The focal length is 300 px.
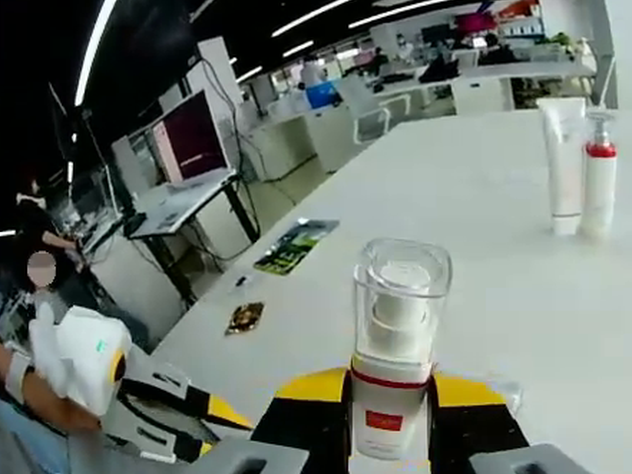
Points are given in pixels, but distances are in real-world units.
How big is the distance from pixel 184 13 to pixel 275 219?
87.27 inches

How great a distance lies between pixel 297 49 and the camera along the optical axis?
5140 mm

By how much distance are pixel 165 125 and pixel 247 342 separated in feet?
2.39

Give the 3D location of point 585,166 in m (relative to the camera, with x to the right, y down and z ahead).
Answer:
(0.302, -0.084, 0.237)

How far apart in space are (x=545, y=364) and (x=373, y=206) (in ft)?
1.43

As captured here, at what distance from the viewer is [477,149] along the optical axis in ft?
2.10

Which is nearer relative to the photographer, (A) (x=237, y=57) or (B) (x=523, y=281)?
(B) (x=523, y=281)

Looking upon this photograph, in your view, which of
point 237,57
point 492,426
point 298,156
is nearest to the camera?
point 492,426

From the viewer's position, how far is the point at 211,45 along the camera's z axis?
3.90m

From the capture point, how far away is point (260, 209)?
306.8 cm

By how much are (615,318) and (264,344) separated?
1.368 ft

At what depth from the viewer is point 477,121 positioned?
846 mm

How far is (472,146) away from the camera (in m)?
0.67

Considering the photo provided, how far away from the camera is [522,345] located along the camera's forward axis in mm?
223

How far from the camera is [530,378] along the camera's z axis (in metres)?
0.19

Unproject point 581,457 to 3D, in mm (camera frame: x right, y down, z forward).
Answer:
(180, 172, 112)

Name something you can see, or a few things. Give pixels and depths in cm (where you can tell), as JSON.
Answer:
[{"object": "clear bottle", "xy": [393, 355]}, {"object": "tube", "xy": [562, 162], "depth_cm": 25.0}]

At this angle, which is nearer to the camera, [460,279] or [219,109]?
[460,279]
